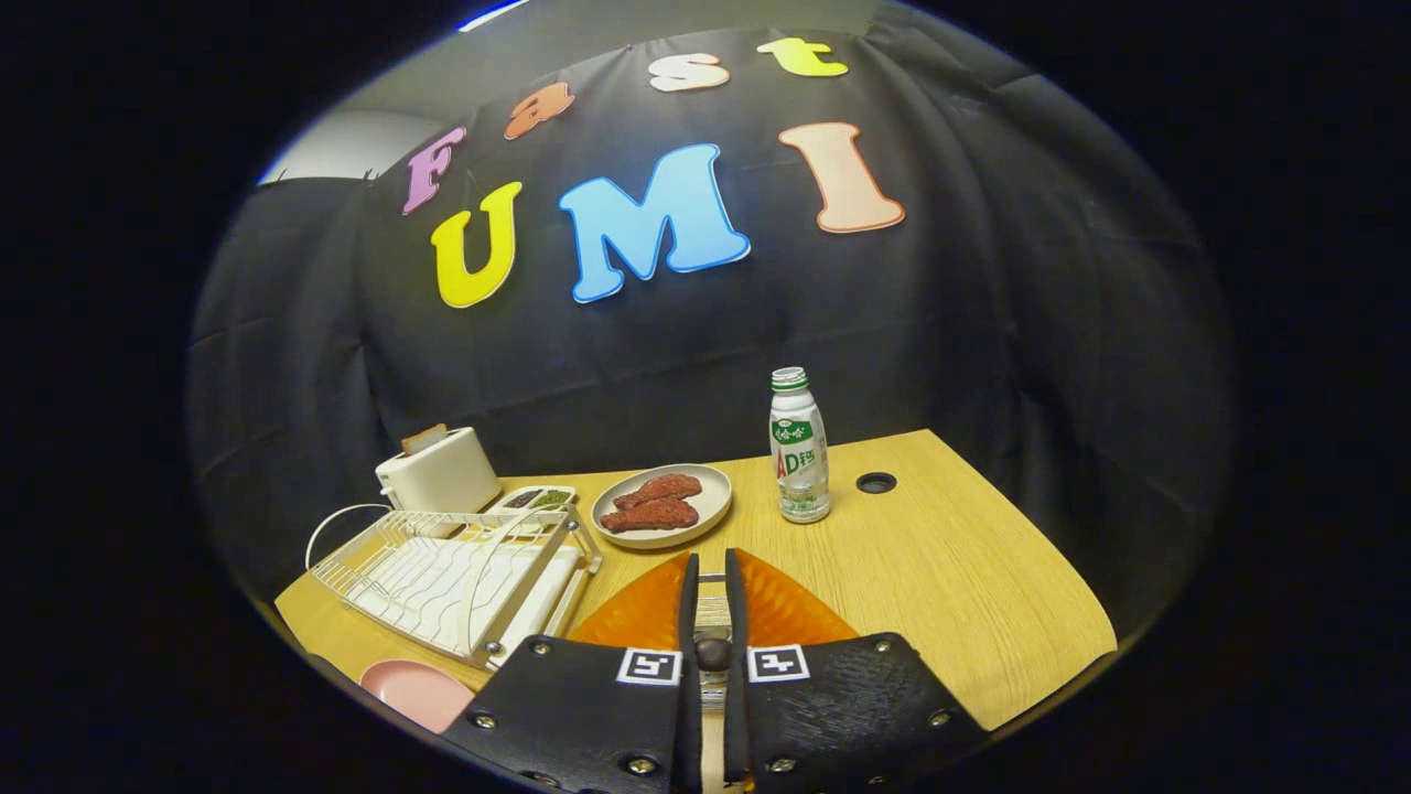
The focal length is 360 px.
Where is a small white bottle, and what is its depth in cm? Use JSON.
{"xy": [799, 446], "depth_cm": 35.9}
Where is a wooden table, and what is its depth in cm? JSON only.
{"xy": [948, 575], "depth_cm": 24.2}
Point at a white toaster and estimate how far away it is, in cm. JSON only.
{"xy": [441, 473], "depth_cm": 47.8}
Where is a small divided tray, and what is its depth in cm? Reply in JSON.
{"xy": [537, 500], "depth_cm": 54.9}
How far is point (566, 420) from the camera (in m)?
0.683
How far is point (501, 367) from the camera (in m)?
0.671
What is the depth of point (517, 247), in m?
0.600
